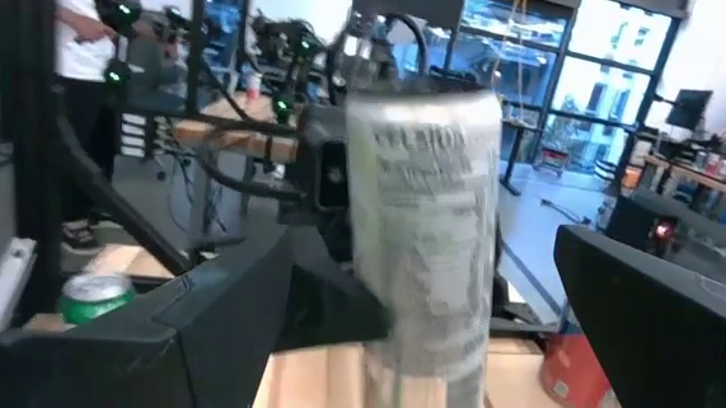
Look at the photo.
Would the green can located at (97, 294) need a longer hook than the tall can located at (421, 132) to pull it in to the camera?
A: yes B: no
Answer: A
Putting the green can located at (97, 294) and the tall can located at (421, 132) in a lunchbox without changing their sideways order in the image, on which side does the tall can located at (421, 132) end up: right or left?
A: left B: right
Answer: B
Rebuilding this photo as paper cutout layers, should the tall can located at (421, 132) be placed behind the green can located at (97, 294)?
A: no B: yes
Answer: A
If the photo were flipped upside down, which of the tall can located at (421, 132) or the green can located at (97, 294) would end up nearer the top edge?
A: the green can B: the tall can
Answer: A
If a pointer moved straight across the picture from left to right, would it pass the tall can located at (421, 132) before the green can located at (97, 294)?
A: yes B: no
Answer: B
